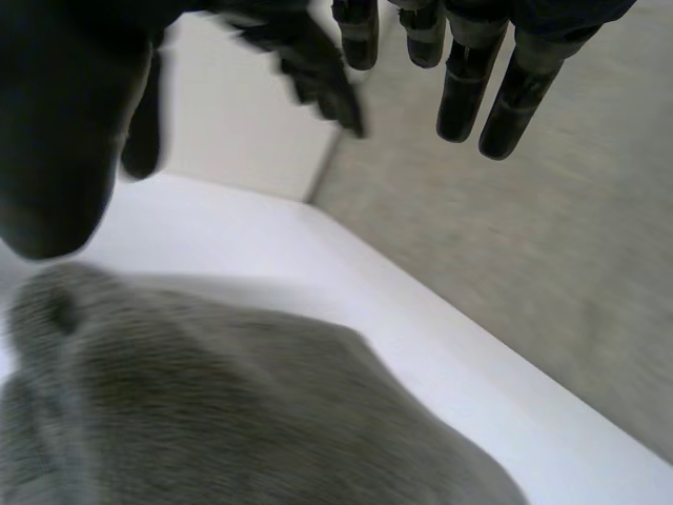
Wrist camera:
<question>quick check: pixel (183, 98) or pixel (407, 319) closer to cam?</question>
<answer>Pixel (407, 319) sits closer.</answer>
